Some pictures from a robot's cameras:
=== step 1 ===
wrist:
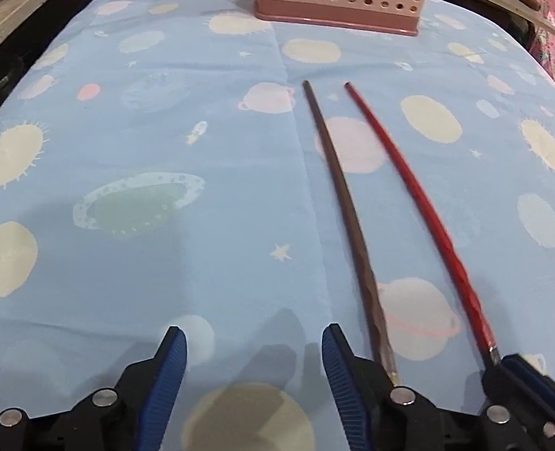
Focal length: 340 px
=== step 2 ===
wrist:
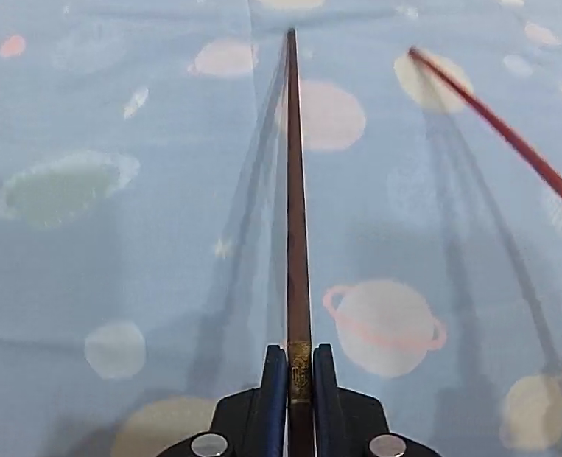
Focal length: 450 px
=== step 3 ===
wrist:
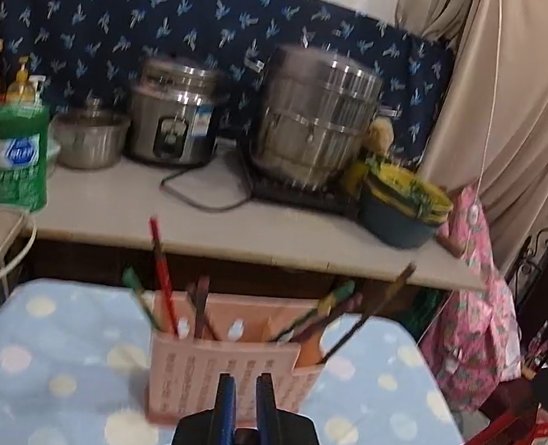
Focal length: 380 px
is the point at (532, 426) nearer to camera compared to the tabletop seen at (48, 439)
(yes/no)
no
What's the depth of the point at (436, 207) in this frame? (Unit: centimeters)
83.0
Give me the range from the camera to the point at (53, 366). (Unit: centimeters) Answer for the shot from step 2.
15.4
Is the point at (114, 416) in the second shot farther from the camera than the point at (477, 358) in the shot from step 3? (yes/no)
no
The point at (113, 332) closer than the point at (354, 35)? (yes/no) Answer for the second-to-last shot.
yes
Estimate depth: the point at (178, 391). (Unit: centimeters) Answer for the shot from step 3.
34.0
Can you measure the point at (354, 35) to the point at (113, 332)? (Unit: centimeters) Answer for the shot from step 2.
22.0
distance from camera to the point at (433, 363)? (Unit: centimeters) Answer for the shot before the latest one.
17.1
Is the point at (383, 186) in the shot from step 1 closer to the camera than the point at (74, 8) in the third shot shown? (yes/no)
yes
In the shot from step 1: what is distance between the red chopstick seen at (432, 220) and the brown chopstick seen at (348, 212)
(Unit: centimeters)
5.1
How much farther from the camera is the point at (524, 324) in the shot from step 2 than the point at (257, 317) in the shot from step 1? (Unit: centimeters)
3.9
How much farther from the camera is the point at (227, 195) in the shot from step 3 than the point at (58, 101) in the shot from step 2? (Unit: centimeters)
63.8
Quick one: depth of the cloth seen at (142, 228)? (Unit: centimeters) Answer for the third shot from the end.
16.2
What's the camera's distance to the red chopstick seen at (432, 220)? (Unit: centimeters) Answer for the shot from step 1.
17.8
